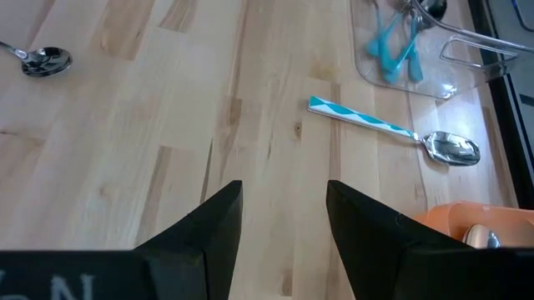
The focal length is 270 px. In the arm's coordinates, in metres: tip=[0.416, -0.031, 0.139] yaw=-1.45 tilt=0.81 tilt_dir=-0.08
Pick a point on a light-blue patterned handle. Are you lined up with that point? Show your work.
Light-blue patterned handle: at (321, 107)
Going straight down, the gripper lands at: (243, 234)
Error right in the image ~ 0.074 m
Error up in the image ~ 0.129 m
Image right, in the arm's axes = (cos(yaw), sin(yaw)) = (cos(-1.45), sin(-1.45)) = (0.121, -0.993)
Image up, in the arm's axes = (-sin(yaw), cos(yaw)) = (0.993, 0.121)
Move = error right * image right + error up * image up = 0.074 * (0.121, -0.993) + 0.129 * (0.993, 0.121) = (0.137, -0.058) m
Target = tip + move = (0.416, -0.031) + (0.137, -0.058) = (0.553, -0.089) m
Distance to move = sqrt(0.137**2 + (-0.058)**2) = 0.149 m
Lined up (within 0.02 m)? 0.149 >= 0.02, so no
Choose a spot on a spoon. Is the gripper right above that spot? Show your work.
Spoon: at (45, 62)
Going straight down, the gripper lands at: (243, 234)
Error right in the image ~ -0.183 m
Error up in the image ~ 0.136 m
Image right, in the arm's axes = (cos(yaw), sin(yaw)) = (cos(-1.45), sin(-1.45)) = (0.121, -0.993)
Image up, in the arm's axes = (-sin(yaw), cos(yaw)) = (0.993, 0.121)
Move = error right * image right + error up * image up = -0.183 * (0.121, -0.993) + 0.136 * (0.993, 0.121) = (0.113, 0.198) m
Target = tip + move = (0.416, -0.031) + (0.113, 0.198) = (0.529, 0.167) m
Distance to move = sqrt(0.113**2 + 0.198**2) = 0.228 m
Lined up (within 0.02 m)? 0.228 >= 0.02, so no
